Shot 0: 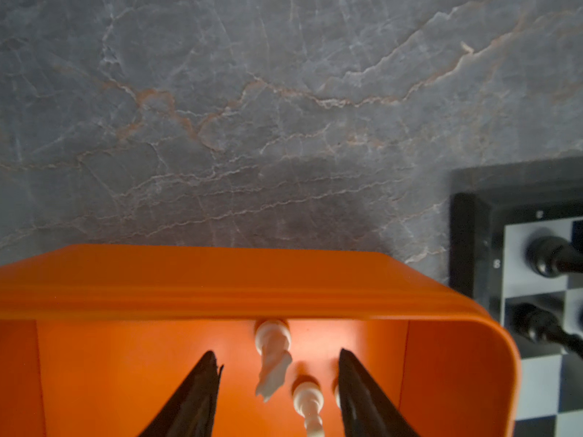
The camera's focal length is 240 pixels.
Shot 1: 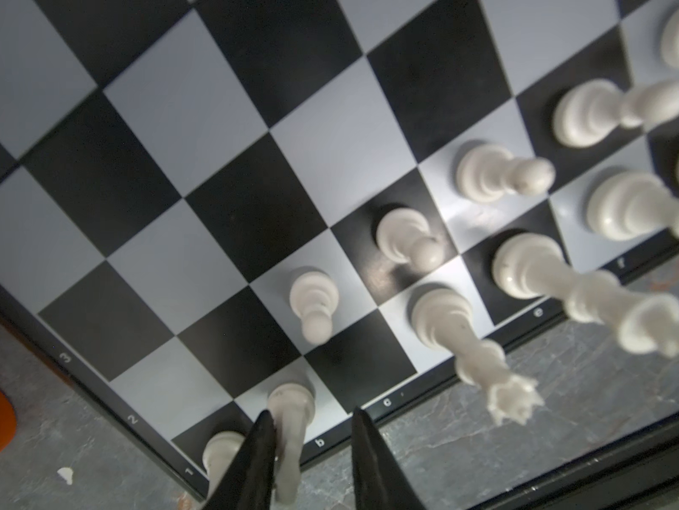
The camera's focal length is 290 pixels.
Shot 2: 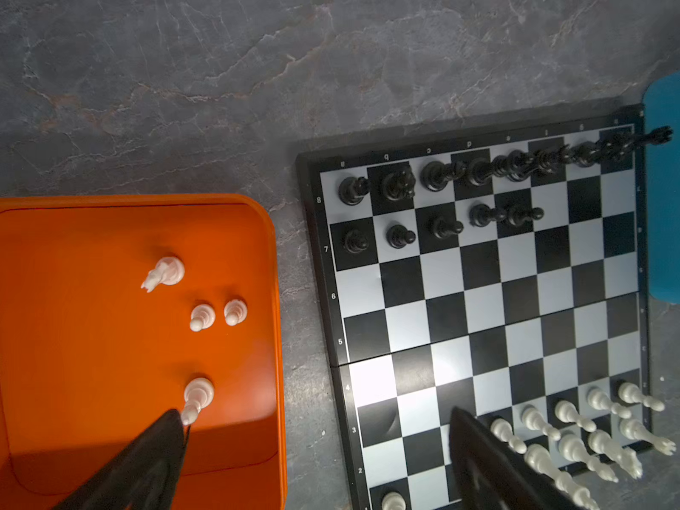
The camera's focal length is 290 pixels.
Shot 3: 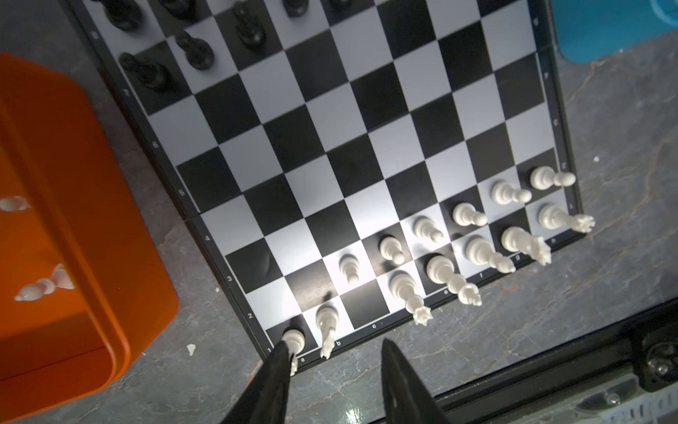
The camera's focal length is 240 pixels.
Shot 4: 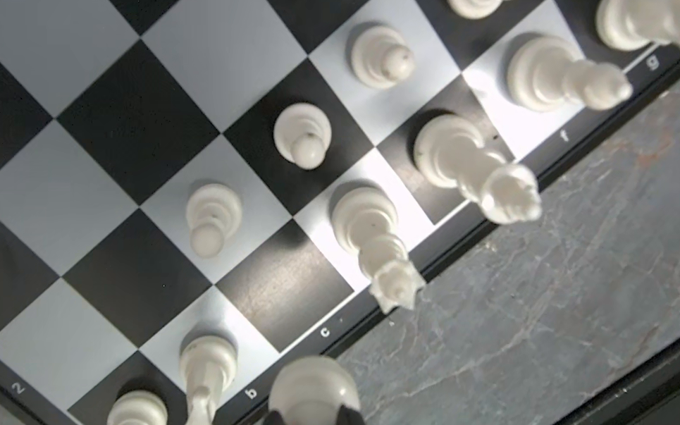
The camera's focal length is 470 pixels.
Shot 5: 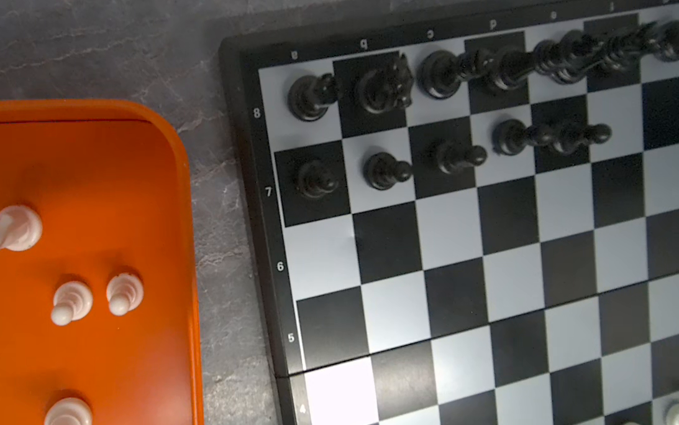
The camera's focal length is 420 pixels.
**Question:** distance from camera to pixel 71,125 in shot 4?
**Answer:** Around 12.2 centimeters.

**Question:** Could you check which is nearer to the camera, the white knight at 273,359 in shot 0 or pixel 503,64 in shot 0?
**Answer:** The white knight at 273,359 in shot 0.

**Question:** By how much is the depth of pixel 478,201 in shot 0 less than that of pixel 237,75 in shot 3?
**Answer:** 3.3 centimeters.

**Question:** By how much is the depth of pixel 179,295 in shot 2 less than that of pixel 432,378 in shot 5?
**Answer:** 2.9 centimeters.

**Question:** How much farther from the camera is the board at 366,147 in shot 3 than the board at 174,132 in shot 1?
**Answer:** 8.8 centimeters.

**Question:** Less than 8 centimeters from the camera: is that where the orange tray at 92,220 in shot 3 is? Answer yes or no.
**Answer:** No.

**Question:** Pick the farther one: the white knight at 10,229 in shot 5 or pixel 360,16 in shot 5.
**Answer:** Pixel 360,16 in shot 5.

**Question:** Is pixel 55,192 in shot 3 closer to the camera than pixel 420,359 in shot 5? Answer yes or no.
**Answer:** Yes.

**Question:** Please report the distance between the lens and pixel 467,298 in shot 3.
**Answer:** Around 14.5 centimeters.

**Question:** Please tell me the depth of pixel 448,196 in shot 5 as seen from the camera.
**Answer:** Around 21.1 centimeters.

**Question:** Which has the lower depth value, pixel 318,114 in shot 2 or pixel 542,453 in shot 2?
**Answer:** Pixel 318,114 in shot 2.

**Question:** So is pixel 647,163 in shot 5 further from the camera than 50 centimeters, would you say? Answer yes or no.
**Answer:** No.

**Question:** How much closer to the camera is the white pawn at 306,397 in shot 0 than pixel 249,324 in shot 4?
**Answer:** 3.2 centimeters.

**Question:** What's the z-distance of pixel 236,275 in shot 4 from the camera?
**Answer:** Around 14.5 centimeters.

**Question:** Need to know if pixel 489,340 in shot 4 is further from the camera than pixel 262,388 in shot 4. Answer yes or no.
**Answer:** Yes.

